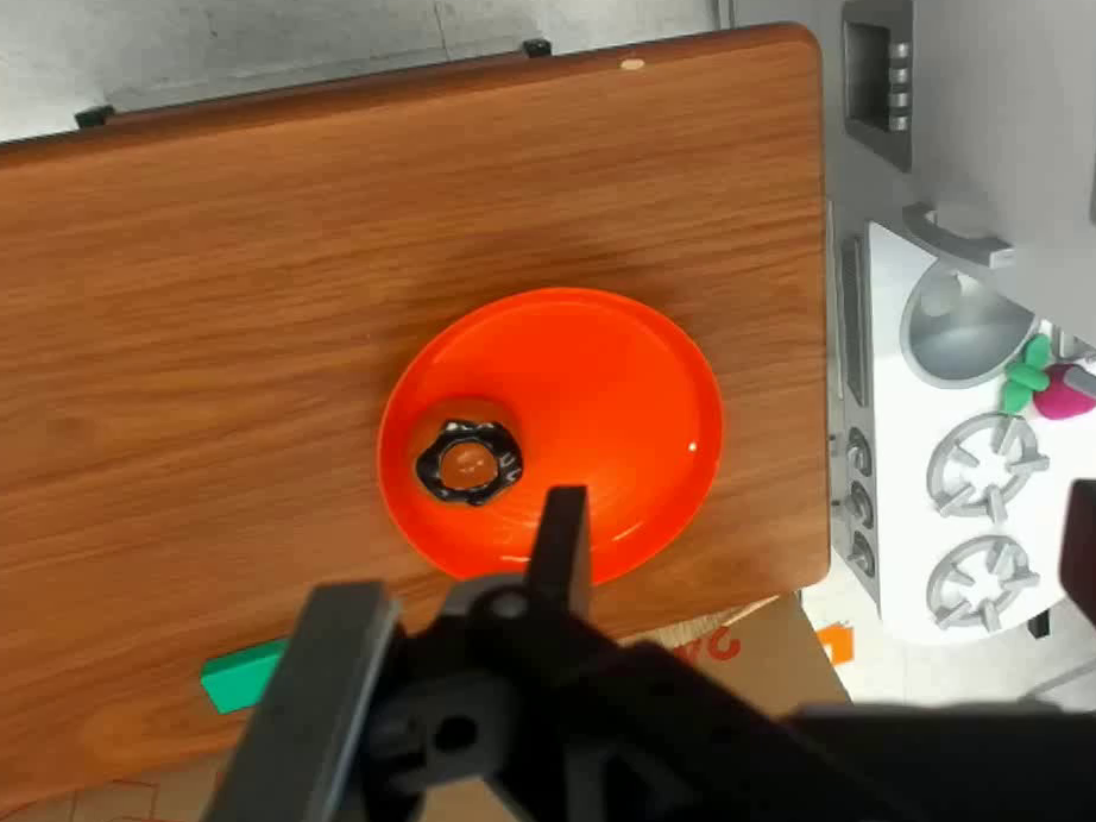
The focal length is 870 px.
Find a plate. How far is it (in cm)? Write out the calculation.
Position in the image: (627, 384)
Edge pixels: (378, 430), (722, 439)
Span in pixels = sqrt((722 - 378)**2 + (439 - 430)**2) = 344 px
Physical span ~ 18.2 cm
Distance = focal length * physical span / span in pixels = 870 * 18.2 / 344 = 46.0 cm
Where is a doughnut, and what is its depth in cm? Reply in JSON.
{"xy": [466, 433], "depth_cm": 43.8}
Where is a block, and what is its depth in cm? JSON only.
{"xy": [232, 681], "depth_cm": 48.8}
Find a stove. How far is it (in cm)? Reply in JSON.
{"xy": [990, 528], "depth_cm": 108.6}
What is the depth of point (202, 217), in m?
0.38
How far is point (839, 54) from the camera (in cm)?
78.9
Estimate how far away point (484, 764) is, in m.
0.12
